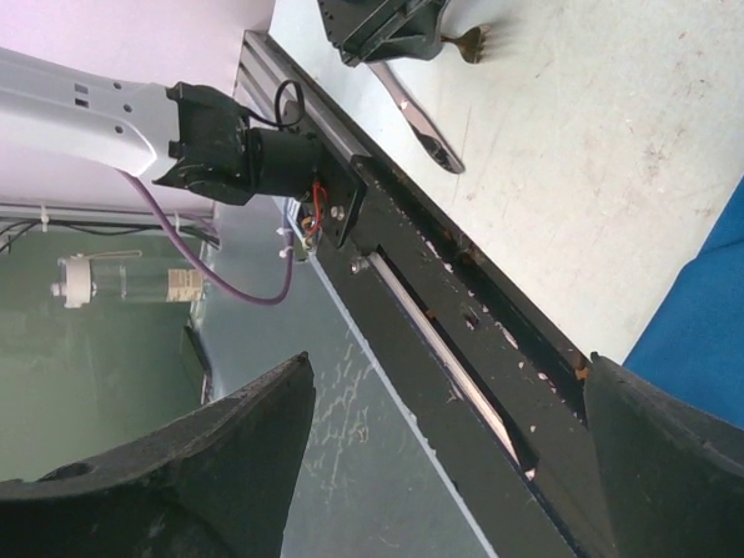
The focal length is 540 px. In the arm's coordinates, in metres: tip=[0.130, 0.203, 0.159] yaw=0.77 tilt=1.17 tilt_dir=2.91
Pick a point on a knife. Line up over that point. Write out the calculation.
Knife: pixel (425, 131)
Going straight down, the gripper lands at: (686, 339)
Offset right in the picture ≈ -0.216 m
Offset up in the picture ≈ 0.143 m
Picture right, in the arm's axes = (cos(yaw), sin(yaw)) = (cos(0.77), sin(0.77)) = (0.718, 0.696)
Picture up, in the arm's axes = (-sin(yaw), cos(yaw)) = (-0.696, 0.718)
Move = offset right × picture right + offset up × picture up = -0.216 × (0.718, 0.696) + 0.143 × (-0.696, 0.718) = (-0.255, -0.048) m
Goal = tip + move = (0.130, 0.203) + (-0.255, -0.048) = (-0.125, 0.155) m
Distance to move = √((-0.255)² + (-0.048)²) = 0.259 m
Lined up before the move (within 0.02 m)? 0.259 ≥ 0.02, so no
